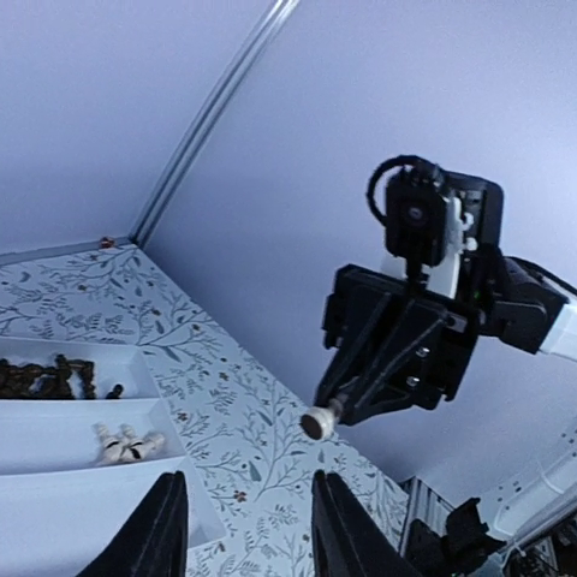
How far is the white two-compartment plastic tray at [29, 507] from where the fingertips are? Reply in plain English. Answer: From the fingertips, the distance to the white two-compartment plastic tray at [29, 507] comes to 32 centimeters.
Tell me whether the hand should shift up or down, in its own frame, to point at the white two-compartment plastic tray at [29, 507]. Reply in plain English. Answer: For pointing at the white two-compartment plastic tray at [29, 507], the required vertical shift in the gripper's own frame is down.
